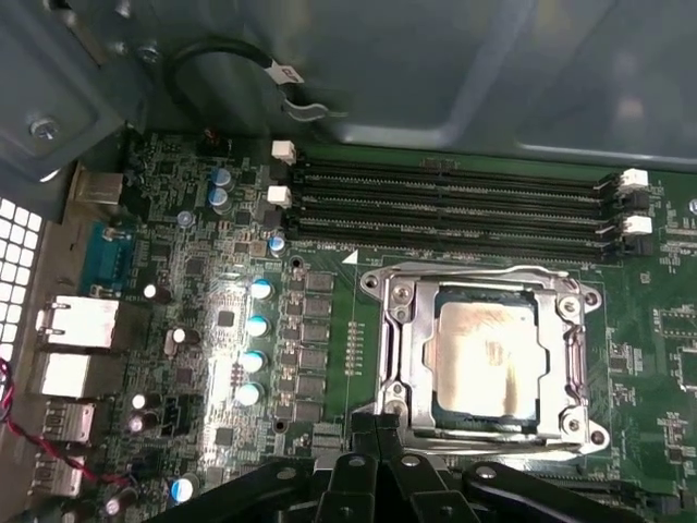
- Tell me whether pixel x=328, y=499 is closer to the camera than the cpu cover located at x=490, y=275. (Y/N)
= Y
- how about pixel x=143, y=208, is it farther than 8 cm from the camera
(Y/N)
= Y
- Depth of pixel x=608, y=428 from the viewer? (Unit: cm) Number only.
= 17.3
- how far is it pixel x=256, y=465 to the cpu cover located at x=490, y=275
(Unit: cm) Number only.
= 12.2
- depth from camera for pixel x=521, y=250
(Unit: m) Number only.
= 0.186
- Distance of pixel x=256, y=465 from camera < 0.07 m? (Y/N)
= N
